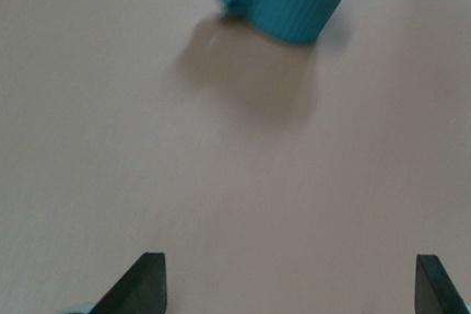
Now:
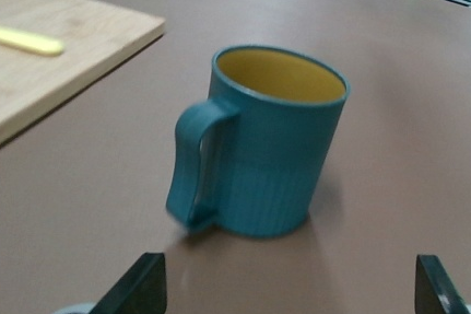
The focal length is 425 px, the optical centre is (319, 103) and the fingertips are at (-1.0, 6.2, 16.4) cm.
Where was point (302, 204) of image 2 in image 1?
[313, 24]
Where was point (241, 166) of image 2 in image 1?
out of view
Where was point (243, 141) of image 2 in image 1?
out of view
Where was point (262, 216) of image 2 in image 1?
[281, 20]
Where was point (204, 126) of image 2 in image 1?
out of view
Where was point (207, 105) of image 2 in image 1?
out of view
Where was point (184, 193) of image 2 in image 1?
out of view
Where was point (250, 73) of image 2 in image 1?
out of view
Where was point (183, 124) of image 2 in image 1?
out of view
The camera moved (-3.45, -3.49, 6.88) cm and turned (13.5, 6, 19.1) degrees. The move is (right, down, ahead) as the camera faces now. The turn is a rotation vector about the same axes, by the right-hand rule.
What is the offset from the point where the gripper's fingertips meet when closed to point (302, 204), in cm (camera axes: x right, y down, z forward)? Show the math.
Same point in image 1: (313, 24)
Lens distortion: small
With the camera's turn undone = (313, 24) rotated by (-13.5, -6, -19.1) degrees = (260, 137)
Disparity in y = 137 - 204 = -67 px
Pixels from centre = 137 - 103 = 34 px
Depth = (focal length · move down - pixels from centre · move ahead) / disparity = (425 · (-3.49) - 34 · 6.88) / (-67) = (-1483.25 - 233.92) / (-67) = -1717.17 / (-67) = 25.6 cm
Right of the camera = (x - centre x) · depth / focal length = (302 - 319) · 25.6 / 425 = -1.0 cm
Down from the camera = (y - centre y) · depth / focal length = (204 - 103) · 25.6 / 425 = 6.1 cm
From the fingertips = (right, down, depth) - fingertips = (-1.0, 6.1, 25.6) - (-1.0, 6.2, 16.4) = (0.0, -0.1, 9.2) cm
Between the fingers? no
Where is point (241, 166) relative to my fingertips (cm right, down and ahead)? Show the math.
Same point in image 1: out of view, so can't triangulate
Depth ≈ 22.9 cm
Right of the camera = (x - centre x) · depth / focal length = (241 - 319) · 22.9 / 425 = -4.2 cm
Down from the camera = (y - centre y) · depth / focal length = (166 - 103) · 22.9 / 425 = 3.4 cm
From the fingertips = (right, down, depth) - fingertips = (-4.2, 3.4, 22.9) - (-1.0, 6.2, 16.4) = (-3.2, -2.8, 6.5) cm
Between the fingers? no
